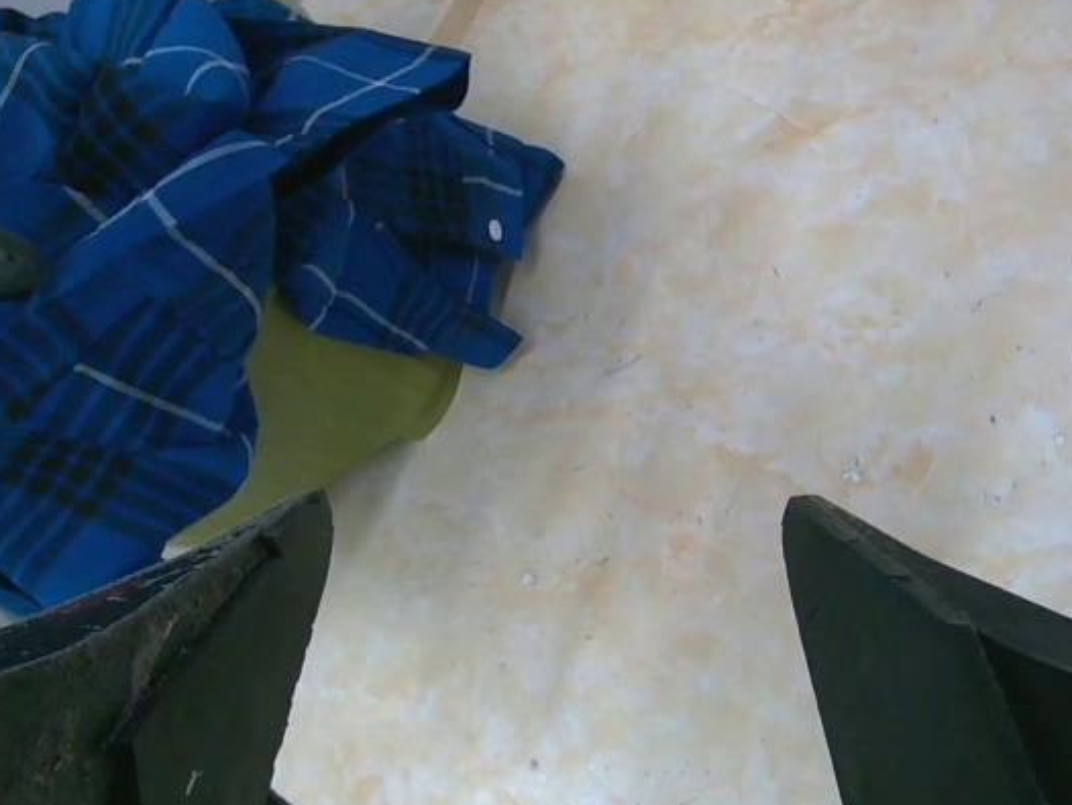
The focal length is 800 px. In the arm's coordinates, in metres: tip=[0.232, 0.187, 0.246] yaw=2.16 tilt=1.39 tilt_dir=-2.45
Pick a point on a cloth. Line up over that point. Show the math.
Cloth: at (192, 151)
Going straight down, the gripper lands at: (823, 685)
Error right in the picture: about -0.153 m
Error up in the picture: about 0.162 m
Picture right, in the arm's axes = (cos(yaw), sin(yaw)) = (cos(2.16), sin(2.16)) = (-0.556, 0.831)
Picture up, in the arm's axes = (-sin(yaw), cos(yaw)) = (-0.831, -0.556)
Move = error right * picture right + error up * picture up = -0.153 * (-0.556, 0.831) + 0.162 * (-0.831, -0.556) = (-0.050, -0.217) m
Target = tip + move = (0.232, 0.187) + (-0.050, -0.217) = (0.182, -0.030) m
Distance to move = sqrt((-0.050)^2 + (-0.217)^2) = 0.223 m
Already lined up (within 0.02 m)? 0.223 >= 0.02, so no
